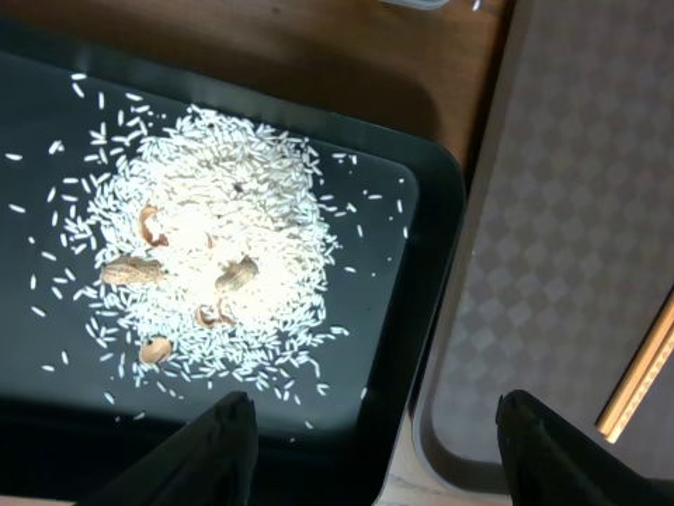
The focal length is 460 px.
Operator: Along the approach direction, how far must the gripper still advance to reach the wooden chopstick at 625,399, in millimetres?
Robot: 139 millimetres.
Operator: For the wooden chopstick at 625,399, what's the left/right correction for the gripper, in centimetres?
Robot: 15.4 centimetres right.
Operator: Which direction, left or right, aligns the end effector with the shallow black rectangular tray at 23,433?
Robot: Left.
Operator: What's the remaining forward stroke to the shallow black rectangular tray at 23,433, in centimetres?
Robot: 8.4 centimetres.
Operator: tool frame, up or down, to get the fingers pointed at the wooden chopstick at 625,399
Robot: Down.
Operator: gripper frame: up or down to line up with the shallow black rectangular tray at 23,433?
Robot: Down.
